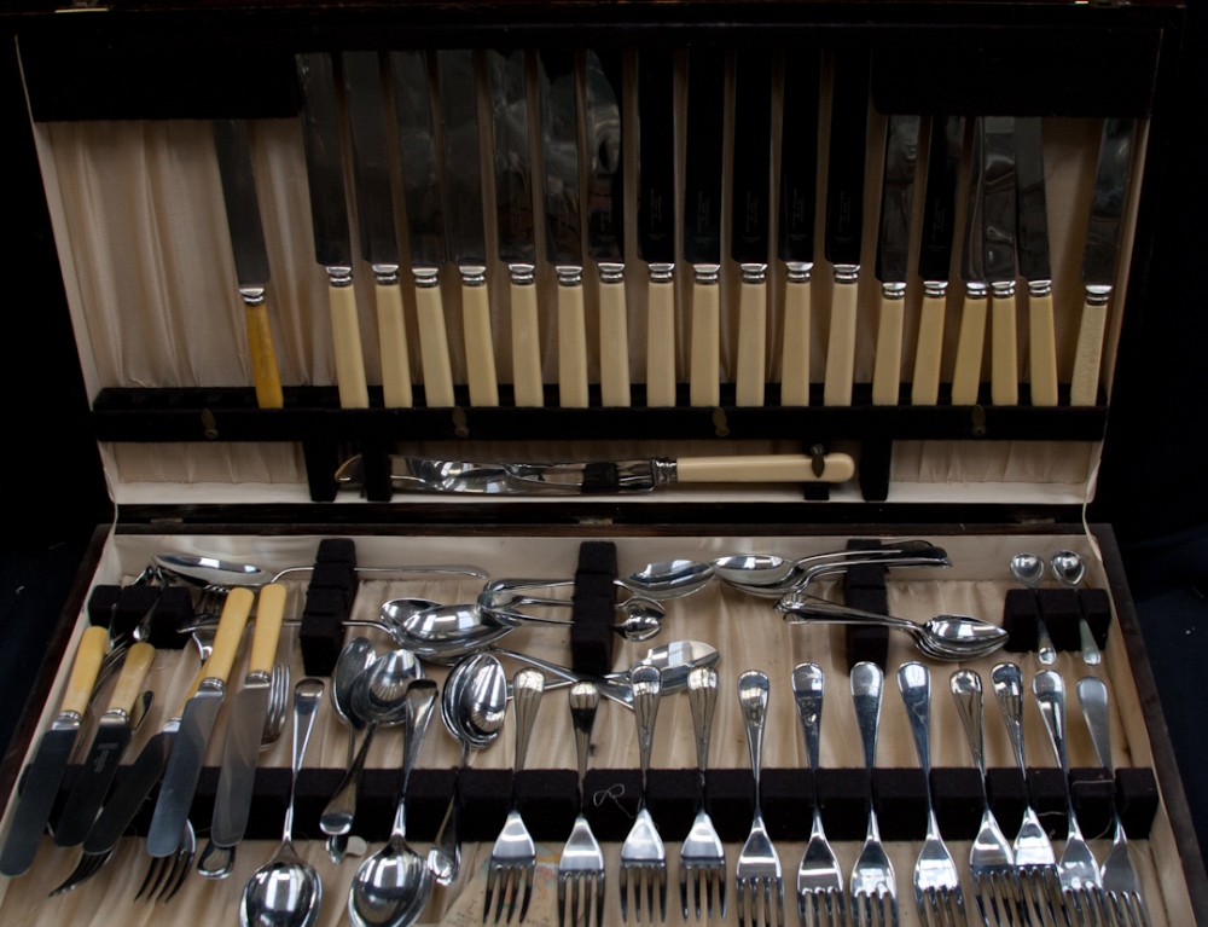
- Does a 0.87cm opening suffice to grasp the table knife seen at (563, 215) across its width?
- no
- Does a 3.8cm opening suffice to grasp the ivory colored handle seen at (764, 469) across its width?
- yes
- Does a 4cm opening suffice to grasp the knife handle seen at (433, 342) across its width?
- yes
